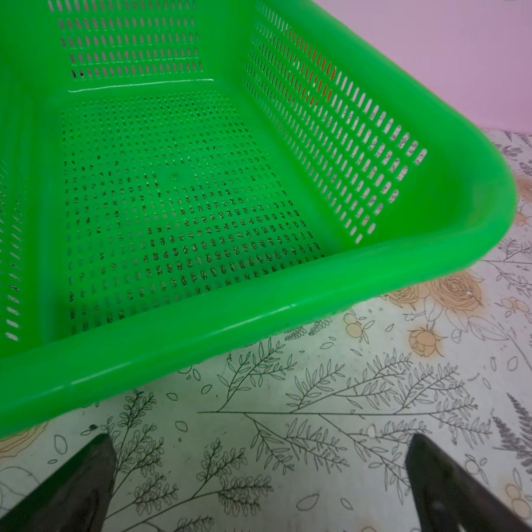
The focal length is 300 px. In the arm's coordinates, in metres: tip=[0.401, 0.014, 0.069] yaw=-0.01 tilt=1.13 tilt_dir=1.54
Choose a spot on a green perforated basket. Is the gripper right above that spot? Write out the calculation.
Green perforated basket: pixel (140, 181)
Spot straight below the gripper: (254, 478)
Gap right in the image ≈ -0.096 m
Gap up in the image ≈ 0.194 m
Image right, in the arm's axes = (cos(yaw), sin(yaw)) = (cos(-0.01), sin(-0.01)) = (1.000, -0.010)
Image up, in the arm's axes = (-sin(yaw), cos(yaw)) = (0.010, 1.000)
Move = gap right * image right + gap up * image up = -0.096 * (1.000, -0.010) + 0.194 * (0.010, 1.000) = (-0.094, 0.195) m
New position = tip + move = (0.401, 0.014) + (-0.094, 0.195) = (0.307, 0.209) m
Length of the move = sqrt((-0.094)^2 + 0.195^2) = 0.216 m
Lined up (within 0.02 m)? 0.216 >= 0.02, so no
